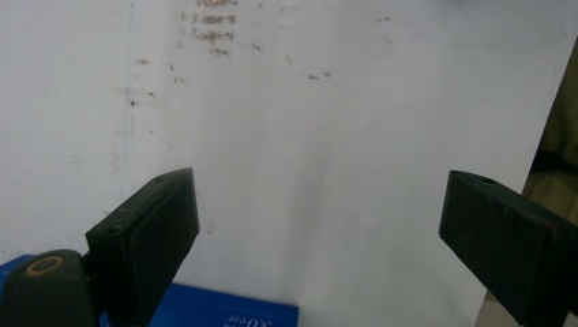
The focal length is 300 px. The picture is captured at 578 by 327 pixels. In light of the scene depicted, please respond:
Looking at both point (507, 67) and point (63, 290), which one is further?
point (507, 67)

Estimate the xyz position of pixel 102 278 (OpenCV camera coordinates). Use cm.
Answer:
(-3.8, 2.4, 6.0)

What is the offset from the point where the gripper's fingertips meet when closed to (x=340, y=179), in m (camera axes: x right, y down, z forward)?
(0.028, 0.004, 0.106)

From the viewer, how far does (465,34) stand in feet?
0.637

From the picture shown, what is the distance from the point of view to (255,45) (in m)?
0.207

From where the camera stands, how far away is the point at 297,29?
20.3 cm

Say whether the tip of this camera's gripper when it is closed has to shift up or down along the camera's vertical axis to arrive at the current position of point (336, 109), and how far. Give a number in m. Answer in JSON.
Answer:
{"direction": "up", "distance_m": 0.046}

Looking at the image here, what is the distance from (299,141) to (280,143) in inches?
0.56

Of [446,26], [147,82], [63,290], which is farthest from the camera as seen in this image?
[147,82]

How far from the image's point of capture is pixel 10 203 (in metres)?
0.250

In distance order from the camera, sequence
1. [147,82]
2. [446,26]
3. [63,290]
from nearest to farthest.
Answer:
1. [63,290]
2. [446,26]
3. [147,82]

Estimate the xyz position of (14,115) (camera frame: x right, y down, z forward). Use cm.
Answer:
(-21.9, -3.9, 23.4)

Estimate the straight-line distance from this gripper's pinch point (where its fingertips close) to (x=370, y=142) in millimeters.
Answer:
113

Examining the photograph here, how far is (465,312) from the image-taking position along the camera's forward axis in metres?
0.232

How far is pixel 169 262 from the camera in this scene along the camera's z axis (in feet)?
0.254

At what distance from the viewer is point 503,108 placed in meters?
0.201

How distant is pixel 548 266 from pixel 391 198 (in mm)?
162

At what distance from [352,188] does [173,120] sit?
143mm

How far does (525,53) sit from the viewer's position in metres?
0.193

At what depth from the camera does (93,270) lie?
0.060 metres

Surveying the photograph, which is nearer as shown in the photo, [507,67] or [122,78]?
[507,67]

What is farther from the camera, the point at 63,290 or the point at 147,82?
the point at 147,82

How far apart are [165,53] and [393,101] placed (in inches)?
6.56

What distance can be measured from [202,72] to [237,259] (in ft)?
0.484

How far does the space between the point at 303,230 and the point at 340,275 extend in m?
0.047

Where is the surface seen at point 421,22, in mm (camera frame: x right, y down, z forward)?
(88, -94, 195)

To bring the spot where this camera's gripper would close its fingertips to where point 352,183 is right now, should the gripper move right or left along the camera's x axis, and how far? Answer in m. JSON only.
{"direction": "right", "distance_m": 0.037}
